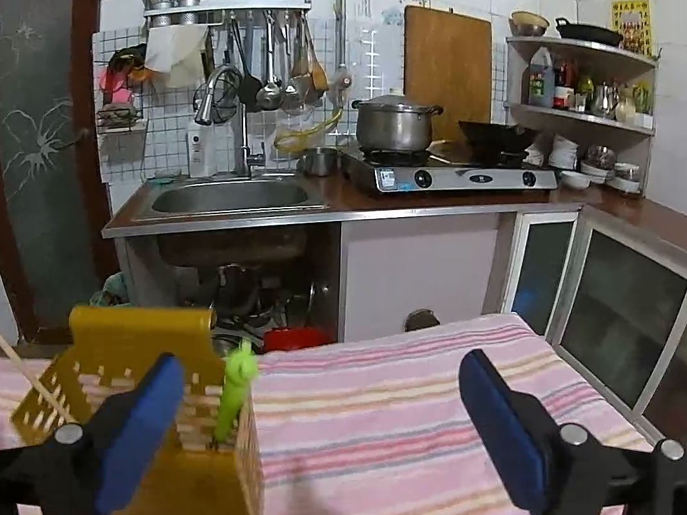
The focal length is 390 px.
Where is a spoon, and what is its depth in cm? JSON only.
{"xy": [270, 98], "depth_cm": 125.6}
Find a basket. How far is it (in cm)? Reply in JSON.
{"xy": [198, 497], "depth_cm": 18.7}
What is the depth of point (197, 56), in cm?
117.2
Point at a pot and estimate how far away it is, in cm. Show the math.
Position in the image: (389, 124)
Opposite edges: (357, 121), (432, 125)
Apparent size = √((432 − 357)² + (125 − 121)²) = 75 px
True size ≈ 23.5 cm
Distance = focal length × true size ÷ apparent size = 390 × 23.5 ÷ 75 = 122.2 cm
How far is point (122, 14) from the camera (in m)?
1.14
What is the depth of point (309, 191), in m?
1.17
